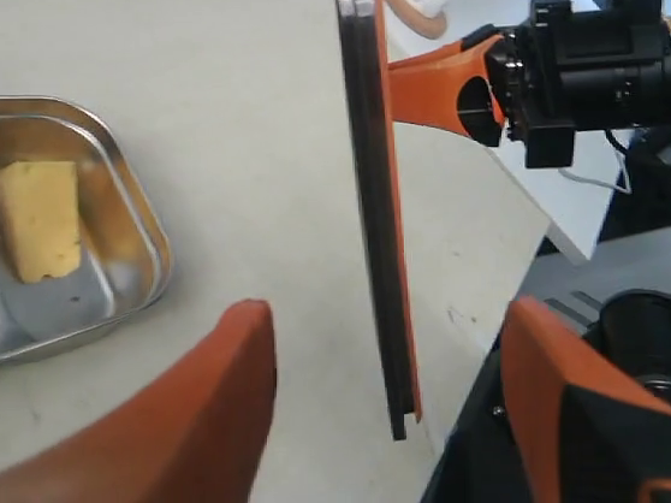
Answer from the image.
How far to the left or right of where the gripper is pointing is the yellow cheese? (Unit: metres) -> 0.202 to the left
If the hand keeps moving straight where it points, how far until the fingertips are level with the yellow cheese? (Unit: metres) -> 0.225
